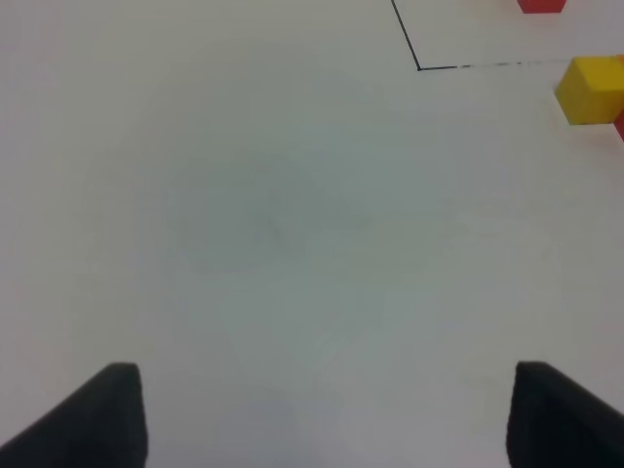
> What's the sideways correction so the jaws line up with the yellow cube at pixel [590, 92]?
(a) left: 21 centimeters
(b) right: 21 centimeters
b
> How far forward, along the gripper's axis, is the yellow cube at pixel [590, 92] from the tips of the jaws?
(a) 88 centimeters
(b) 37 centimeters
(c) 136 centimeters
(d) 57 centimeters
b
